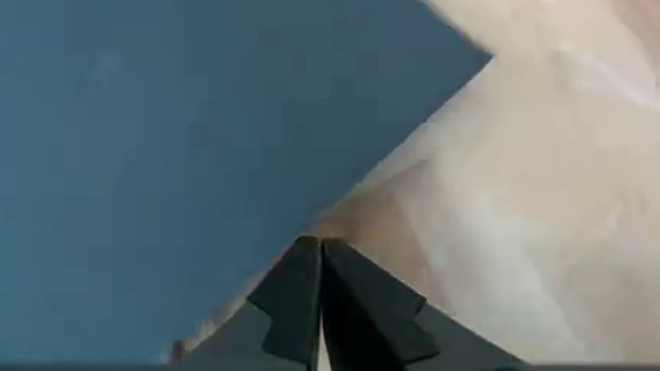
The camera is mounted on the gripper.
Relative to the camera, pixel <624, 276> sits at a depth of 11 cm.
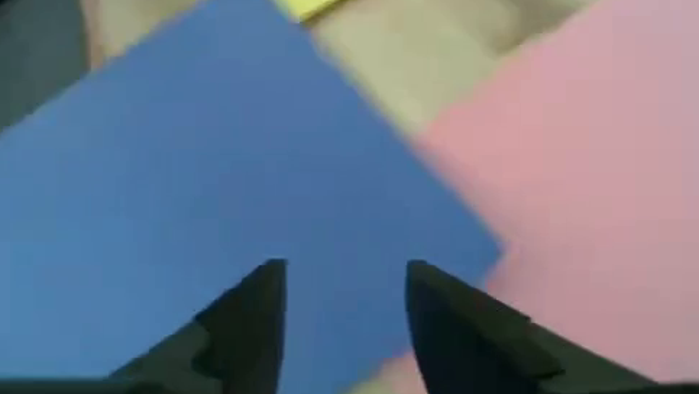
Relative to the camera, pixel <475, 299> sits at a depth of 8 cm.
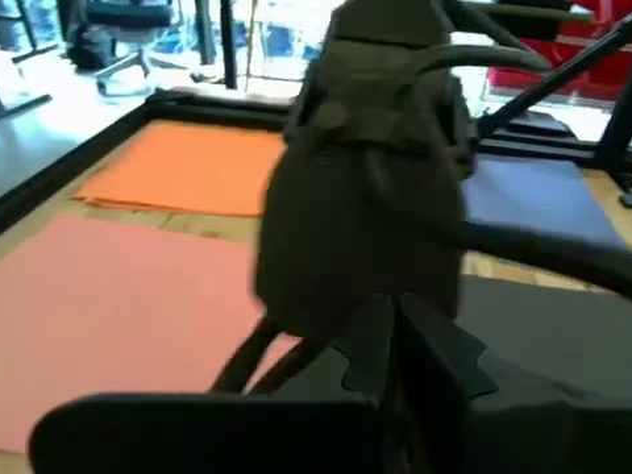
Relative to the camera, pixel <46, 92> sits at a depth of 293 cm.
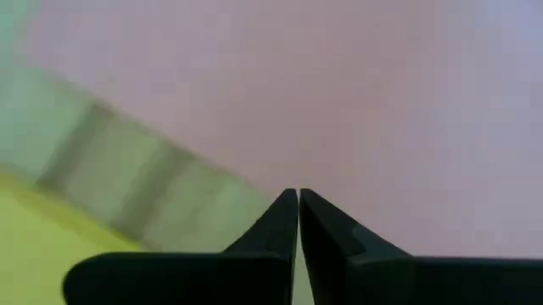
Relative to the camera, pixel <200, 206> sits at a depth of 13 cm.
